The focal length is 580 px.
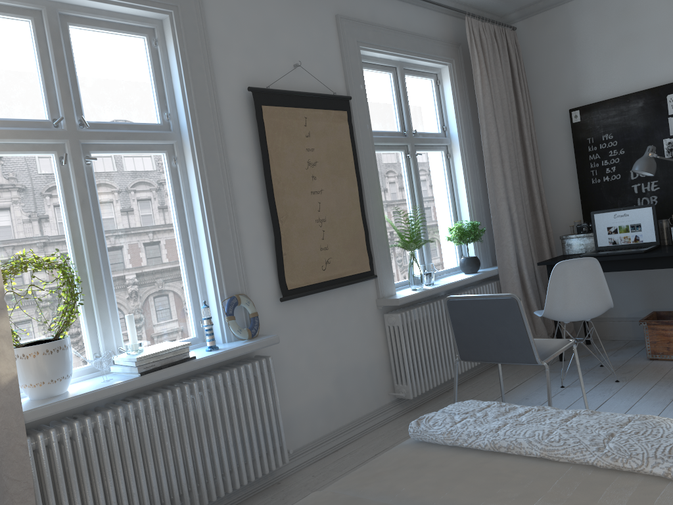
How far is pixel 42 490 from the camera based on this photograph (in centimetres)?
215

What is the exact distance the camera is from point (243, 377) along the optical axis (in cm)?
275

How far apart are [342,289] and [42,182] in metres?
1.71

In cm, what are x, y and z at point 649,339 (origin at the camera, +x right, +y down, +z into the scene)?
(217, 53, 404)

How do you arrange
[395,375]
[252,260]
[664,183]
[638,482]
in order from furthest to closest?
[664,183] > [395,375] > [252,260] > [638,482]

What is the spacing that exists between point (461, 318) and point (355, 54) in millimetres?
1827

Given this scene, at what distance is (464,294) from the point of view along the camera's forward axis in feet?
13.7

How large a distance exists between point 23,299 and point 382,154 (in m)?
2.48

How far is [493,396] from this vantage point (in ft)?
12.4

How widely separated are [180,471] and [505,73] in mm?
3793

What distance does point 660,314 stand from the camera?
4246 millimetres

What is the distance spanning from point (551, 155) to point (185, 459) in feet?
12.7

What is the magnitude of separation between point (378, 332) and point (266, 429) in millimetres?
1114

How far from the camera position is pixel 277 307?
3106mm

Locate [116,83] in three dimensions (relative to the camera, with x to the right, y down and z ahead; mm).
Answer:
(-1016, -829, 2685)

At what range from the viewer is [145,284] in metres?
2.72

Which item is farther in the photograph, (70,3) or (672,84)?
(672,84)

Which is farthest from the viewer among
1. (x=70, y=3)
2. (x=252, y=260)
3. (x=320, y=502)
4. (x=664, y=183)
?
(x=664, y=183)

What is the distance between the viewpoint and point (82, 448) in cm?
220

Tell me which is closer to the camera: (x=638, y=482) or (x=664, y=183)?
(x=638, y=482)

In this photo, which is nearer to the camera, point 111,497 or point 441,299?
point 111,497

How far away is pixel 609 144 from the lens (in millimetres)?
4553

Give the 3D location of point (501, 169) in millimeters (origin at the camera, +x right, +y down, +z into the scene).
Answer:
(1251, -713, 4428)
